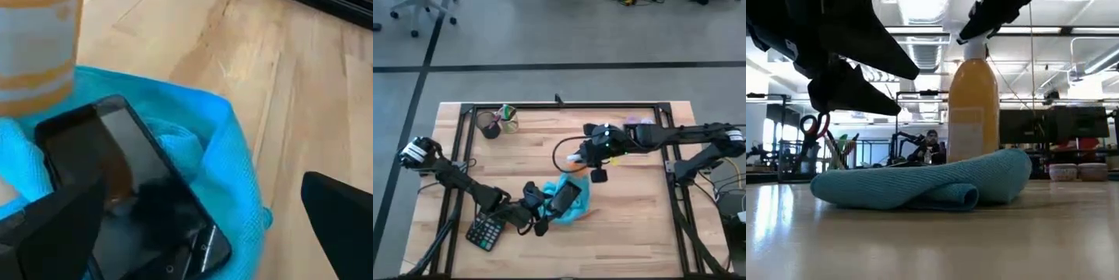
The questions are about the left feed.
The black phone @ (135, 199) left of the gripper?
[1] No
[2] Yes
[2]
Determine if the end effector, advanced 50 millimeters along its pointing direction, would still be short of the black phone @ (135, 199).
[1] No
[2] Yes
[2]
